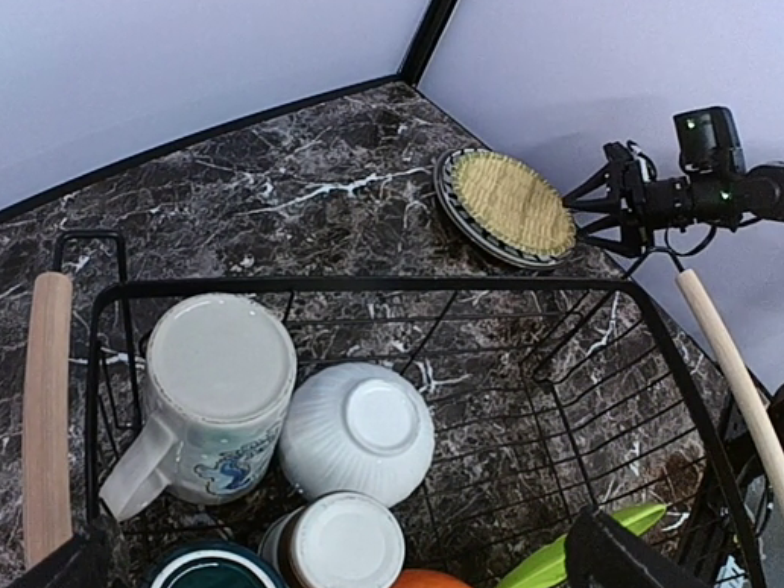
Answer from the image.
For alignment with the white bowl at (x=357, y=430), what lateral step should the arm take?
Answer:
Just about 1.0cm to the right.
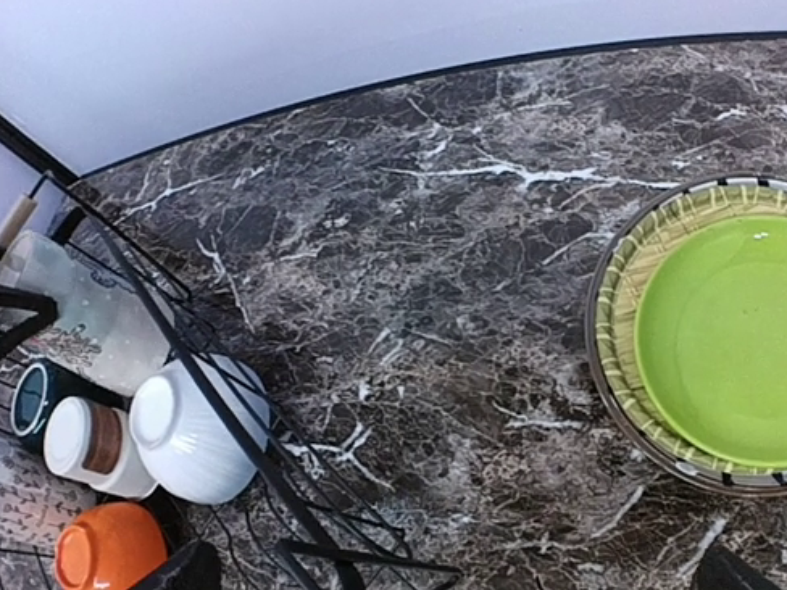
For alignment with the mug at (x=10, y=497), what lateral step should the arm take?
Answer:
Just about 36.6cm to the left.
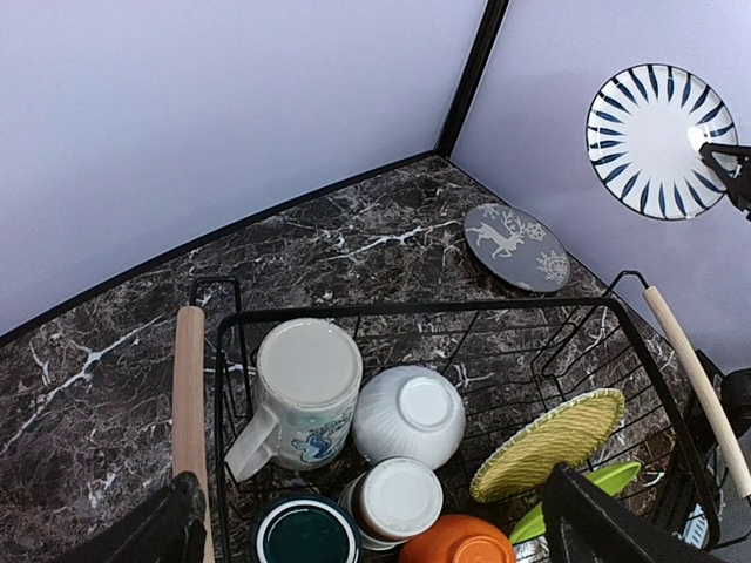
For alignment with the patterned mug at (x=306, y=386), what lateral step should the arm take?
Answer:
Just about 4.3cm to the left.
